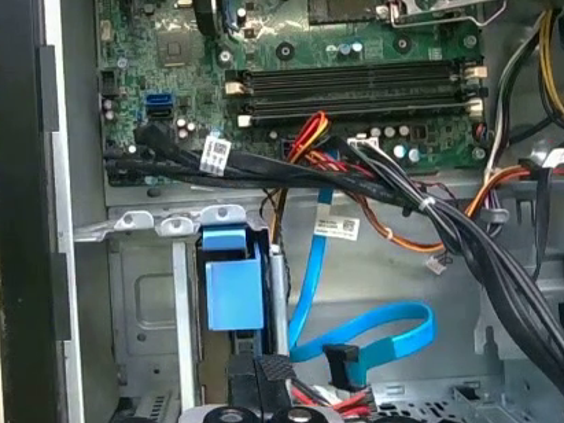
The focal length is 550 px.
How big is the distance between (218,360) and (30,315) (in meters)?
0.073

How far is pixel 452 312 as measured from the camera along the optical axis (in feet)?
1.249

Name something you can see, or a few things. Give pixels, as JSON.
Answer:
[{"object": "blue data cable", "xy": [413, 339]}]

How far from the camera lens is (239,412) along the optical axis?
121 mm

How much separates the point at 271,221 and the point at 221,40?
0.125 m

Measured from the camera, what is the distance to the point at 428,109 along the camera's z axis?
1.117ft

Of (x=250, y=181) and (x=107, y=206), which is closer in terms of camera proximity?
(x=250, y=181)

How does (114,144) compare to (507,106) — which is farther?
(507,106)

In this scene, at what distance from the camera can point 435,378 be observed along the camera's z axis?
38.2 centimetres

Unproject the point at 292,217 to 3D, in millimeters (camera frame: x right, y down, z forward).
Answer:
(7, 4, 366)

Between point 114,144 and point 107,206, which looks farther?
point 107,206

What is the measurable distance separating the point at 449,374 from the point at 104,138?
275 millimetres

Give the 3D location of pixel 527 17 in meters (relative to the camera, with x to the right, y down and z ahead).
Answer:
(0.156, -0.124, 0.356)

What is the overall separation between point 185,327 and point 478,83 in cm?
24.6

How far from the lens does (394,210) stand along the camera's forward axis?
370 mm

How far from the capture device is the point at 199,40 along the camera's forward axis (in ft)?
1.116

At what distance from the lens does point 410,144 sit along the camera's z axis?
1.162 ft

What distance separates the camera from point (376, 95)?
0.343m
